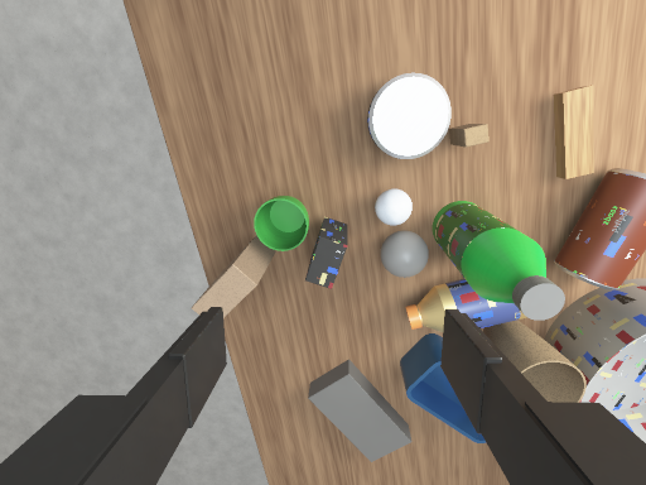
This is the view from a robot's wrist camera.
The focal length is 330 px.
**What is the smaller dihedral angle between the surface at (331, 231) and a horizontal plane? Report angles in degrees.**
90°

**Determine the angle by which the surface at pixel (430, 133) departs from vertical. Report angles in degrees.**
90°

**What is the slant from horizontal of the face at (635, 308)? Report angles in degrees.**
82°

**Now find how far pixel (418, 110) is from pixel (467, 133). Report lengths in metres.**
0.05 m

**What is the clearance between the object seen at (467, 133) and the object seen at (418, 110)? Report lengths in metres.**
0.01 m

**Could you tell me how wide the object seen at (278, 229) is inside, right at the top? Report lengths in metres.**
0.06 m

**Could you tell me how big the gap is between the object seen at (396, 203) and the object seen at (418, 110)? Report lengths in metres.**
0.03 m

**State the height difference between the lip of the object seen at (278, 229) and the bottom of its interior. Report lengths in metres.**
0.04 m

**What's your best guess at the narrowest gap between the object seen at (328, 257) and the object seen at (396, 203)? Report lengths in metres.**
0.04 m

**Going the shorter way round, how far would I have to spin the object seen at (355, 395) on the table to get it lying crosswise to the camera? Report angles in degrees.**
51°

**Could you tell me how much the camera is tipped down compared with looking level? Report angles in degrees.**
70°

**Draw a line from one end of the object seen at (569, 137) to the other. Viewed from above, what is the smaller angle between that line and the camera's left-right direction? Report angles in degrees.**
75°

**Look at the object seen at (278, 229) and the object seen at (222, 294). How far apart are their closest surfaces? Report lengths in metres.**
0.02 m

